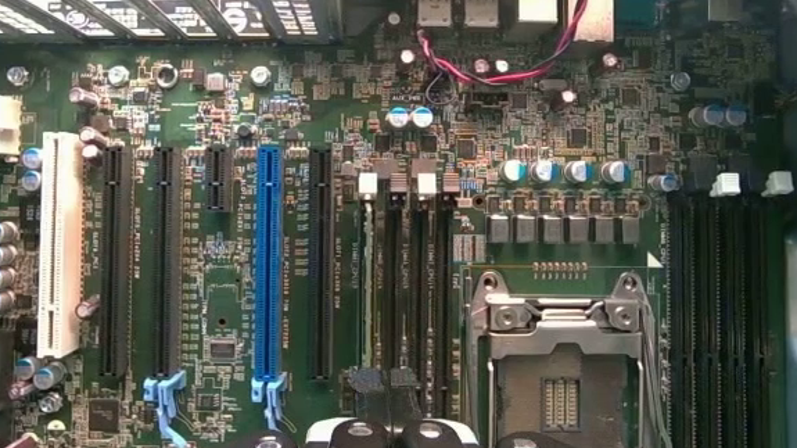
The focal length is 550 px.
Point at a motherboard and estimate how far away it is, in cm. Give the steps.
Position in the image: (262, 222)
Edge pixels: (18, 244), (772, 242)
Span in the image = sqrt((772 - 18)^2 + (244 - 242)^2) = 754 px
Real span: about 30.5 cm
Depth = focal length * real span / span in the image = 550 * 30.5 / 754 = 22.2 cm
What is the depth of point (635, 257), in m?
0.219
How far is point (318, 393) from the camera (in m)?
0.218
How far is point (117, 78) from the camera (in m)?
0.222
